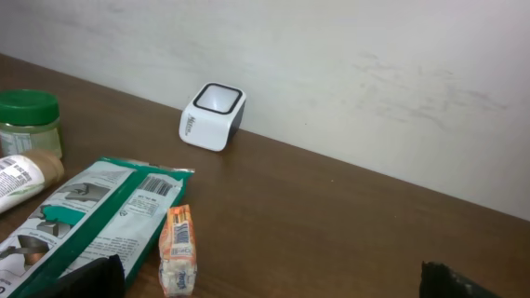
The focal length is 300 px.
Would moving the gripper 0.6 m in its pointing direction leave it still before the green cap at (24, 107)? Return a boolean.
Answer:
false
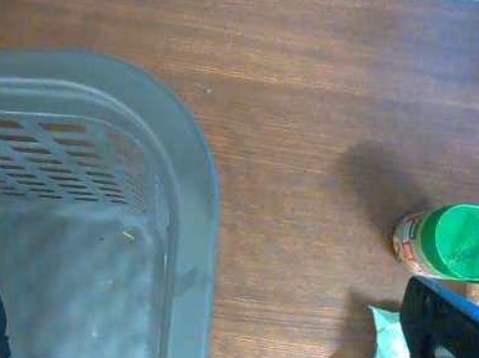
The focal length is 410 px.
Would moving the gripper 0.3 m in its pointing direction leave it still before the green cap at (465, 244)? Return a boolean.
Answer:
false
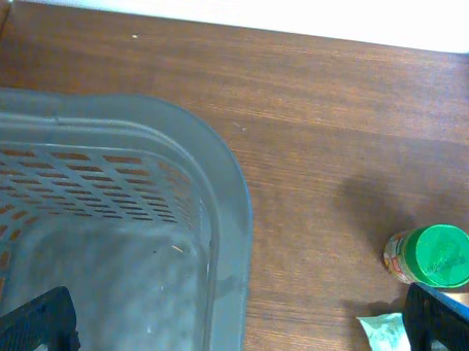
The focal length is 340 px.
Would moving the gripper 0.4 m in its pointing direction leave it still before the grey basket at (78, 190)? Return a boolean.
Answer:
false
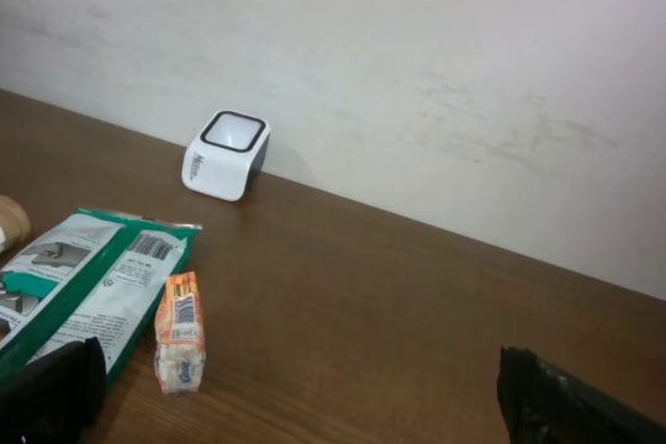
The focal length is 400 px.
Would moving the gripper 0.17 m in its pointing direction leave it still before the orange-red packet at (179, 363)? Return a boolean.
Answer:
false
